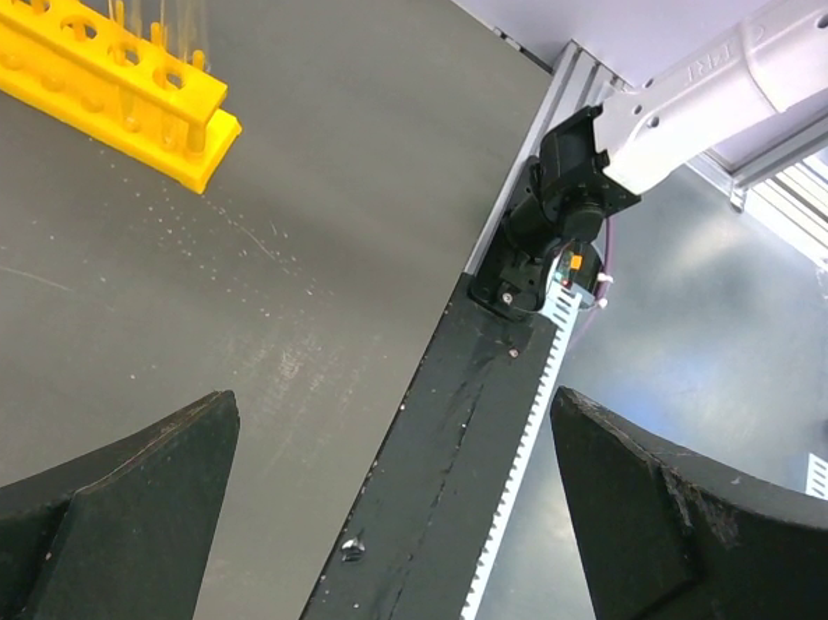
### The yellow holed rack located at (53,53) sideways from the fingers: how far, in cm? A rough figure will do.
24 cm left

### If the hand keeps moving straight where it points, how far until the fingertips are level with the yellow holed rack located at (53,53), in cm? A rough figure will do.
About 32 cm

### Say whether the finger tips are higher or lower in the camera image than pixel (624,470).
Higher

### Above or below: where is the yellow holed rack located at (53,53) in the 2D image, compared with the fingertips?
Above

